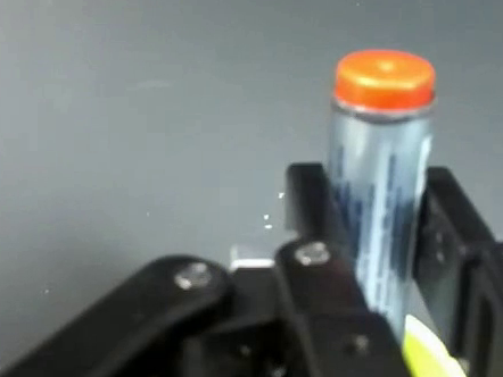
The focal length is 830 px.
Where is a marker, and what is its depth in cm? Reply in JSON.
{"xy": [379, 150], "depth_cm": 15.3}
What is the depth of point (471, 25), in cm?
35.0
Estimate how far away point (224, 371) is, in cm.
11.9
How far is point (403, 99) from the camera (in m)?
0.149
